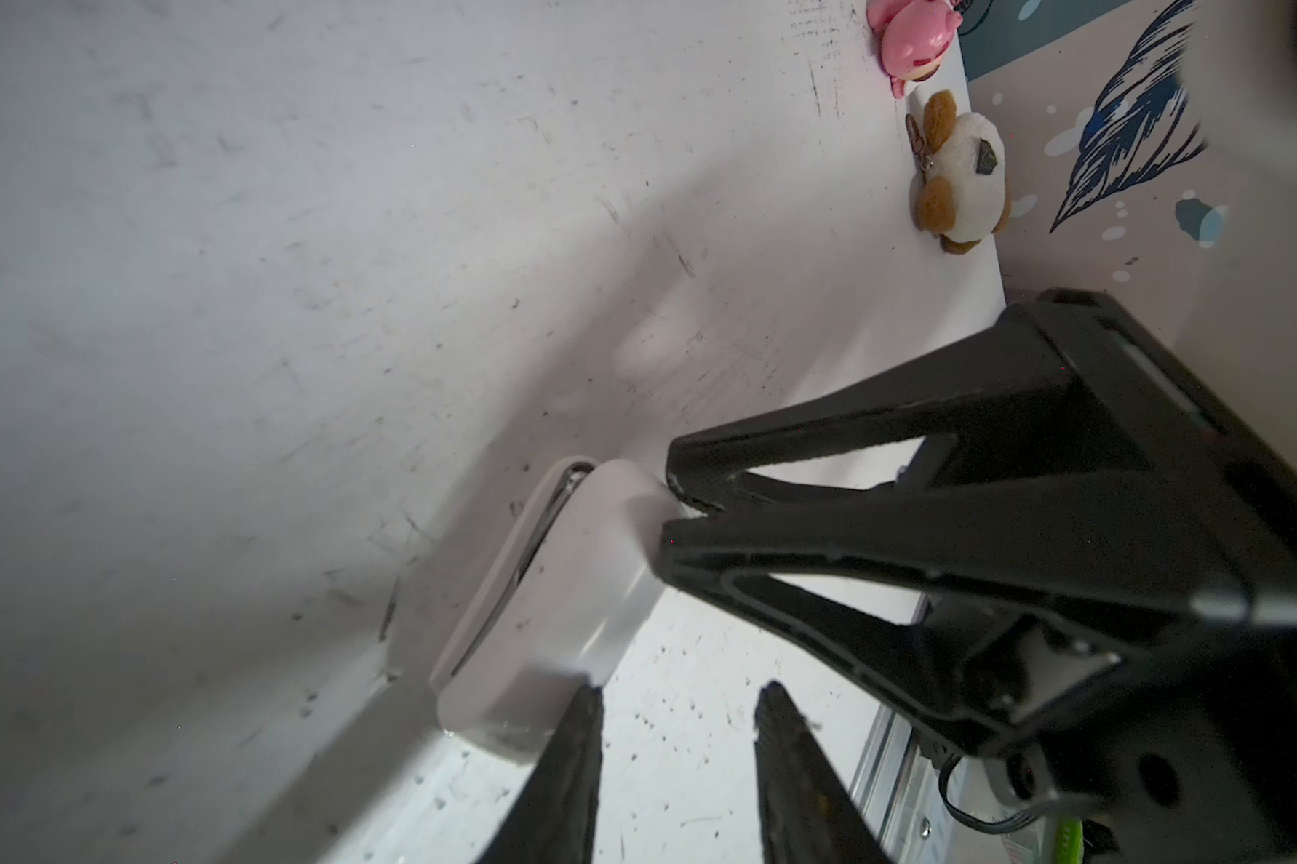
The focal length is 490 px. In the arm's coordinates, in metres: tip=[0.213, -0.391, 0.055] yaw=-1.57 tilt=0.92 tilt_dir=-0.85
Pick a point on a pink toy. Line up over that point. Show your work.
Pink toy: at (920, 38)
Going straight down, the gripper lands at: (554, 653)
Error right in the picture ≈ 0.189 m
Error up in the picture ≈ 0.253 m
Picture right, in the arm's axes = (cos(yaw), sin(yaw)) = (cos(-1.57), sin(-1.57)) = (0.001, -1.000)
Picture up, in the arm's axes = (-sin(yaw), cos(yaw)) = (1.000, 0.001)
Move = error right × picture right + error up × picture up = 0.189 × (0.001, -1.000) + 0.253 × (1.000, 0.001) = (0.253, -0.189) m
Goal = tip + move = (0.213, -0.391) + (0.253, -0.189) = (0.466, -0.580) m
Length of the move = √(0.253² + (-0.189)²) = 0.316 m
Lined up to begin with (within 0.02 m)? 0.316 ≥ 0.02, so no
